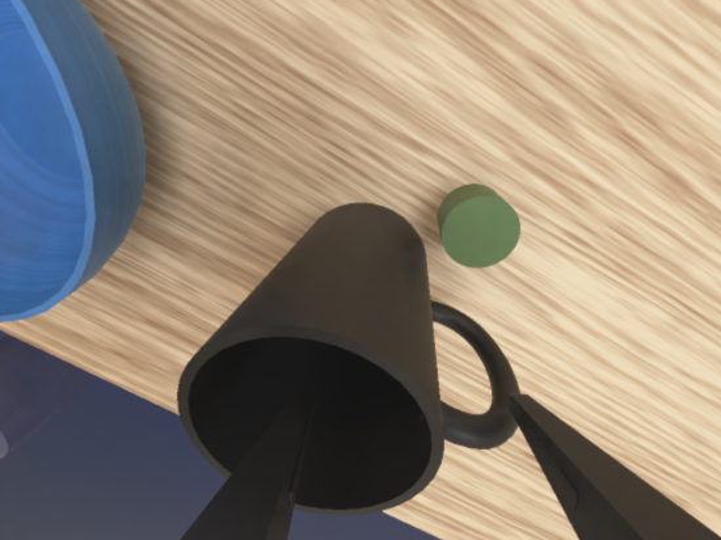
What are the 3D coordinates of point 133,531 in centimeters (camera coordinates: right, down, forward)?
(-137.5, 159.1, 198.3)

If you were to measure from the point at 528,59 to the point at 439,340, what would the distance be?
144 mm

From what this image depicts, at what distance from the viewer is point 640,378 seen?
182mm

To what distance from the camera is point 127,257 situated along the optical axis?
19.9 cm

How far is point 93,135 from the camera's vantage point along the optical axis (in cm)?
10.1

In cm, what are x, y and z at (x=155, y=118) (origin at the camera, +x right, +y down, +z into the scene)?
(-10.1, -7.5, 15.9)

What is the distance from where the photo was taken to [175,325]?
0.218 metres

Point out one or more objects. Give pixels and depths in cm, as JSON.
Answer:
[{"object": "cylinder", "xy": [477, 226], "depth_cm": 13.2}, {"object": "bowl", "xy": [32, 140], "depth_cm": 17.0}, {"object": "mug", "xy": [357, 399], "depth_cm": 13.2}]

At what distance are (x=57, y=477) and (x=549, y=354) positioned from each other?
2.669 m

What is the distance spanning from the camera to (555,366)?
187 mm

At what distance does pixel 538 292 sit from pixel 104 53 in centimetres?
21.1

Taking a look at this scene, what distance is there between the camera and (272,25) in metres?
0.134

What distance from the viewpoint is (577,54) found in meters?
0.122

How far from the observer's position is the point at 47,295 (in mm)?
143

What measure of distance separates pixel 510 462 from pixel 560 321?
0.402 feet
